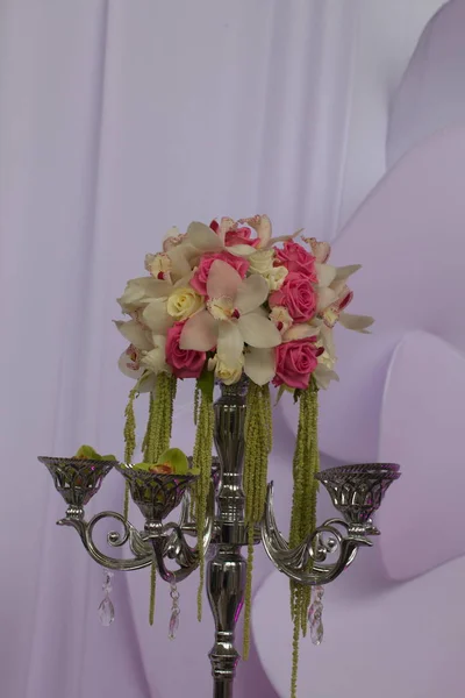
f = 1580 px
(1) Tell me how far into the scene the crystal pendant at 316,615 sits, measured from the camera.
A: 0.46 metres
B: 0.85 metres
C: 1.58 metres
D: 0.25 metres
Solution: C: 1.58 metres
(2) I need to know: is the spot at 38,546 nearer the camera than the candelabra stem at 228,539 is?
A: Yes
B: No
Solution: B: No
(3) Estimate how far the candelabra arm at 310,548 lies from the hanging green tassel at 256,483 in the physical scene.
A: 0.09 metres
B: 0.05 metres
Solution: A: 0.09 metres
(4) What's the range from the camera to the hanging green tassel at 256,483?
A: 2.28 metres
B: 1.62 metres
C: 1.15 metres
Solution: B: 1.62 metres
